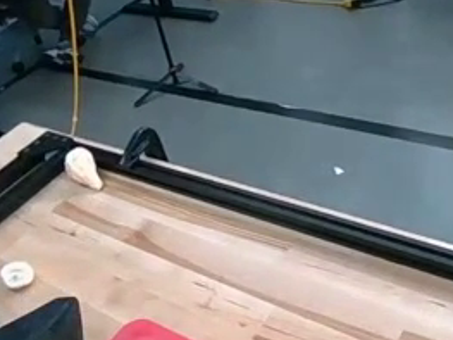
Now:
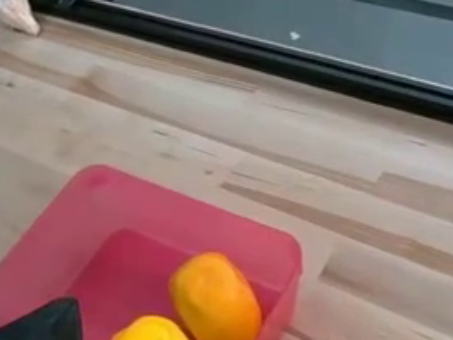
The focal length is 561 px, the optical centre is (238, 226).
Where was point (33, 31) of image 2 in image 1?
[96, 187]
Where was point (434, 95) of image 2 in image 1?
[452, 259]
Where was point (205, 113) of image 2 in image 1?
[242, 267]
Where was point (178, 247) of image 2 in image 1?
out of view
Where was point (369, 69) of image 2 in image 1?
[392, 232]
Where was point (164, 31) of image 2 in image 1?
[210, 191]
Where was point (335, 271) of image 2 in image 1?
out of view
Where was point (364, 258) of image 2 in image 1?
out of view
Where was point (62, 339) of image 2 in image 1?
on the gripper
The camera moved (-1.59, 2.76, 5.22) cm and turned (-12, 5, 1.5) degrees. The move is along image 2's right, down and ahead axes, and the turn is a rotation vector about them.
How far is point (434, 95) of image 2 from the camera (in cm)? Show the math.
Match in image 1: (452, 259)
Lens distortion: small
Corrected for the turn = (452, 259) rotated by (12, -5, -1.5) degrees = (399, 137)
Parallax in y = 137 - 95 = 42 px
Pixels from centre = 137 - 226 = -89 px
Depth = (focal length * move down - pixels from centre * move ahead) / parallax = (561 * 2.76 - (-89) * 5.22) / 42 = (1548.36 - (-464.58)) / 42 = 2012.94 / 42 = 47.9 cm
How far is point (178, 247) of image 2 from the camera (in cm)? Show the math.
Match in image 1: out of view, so can't triangulate
Depth ~ 44.1 cm
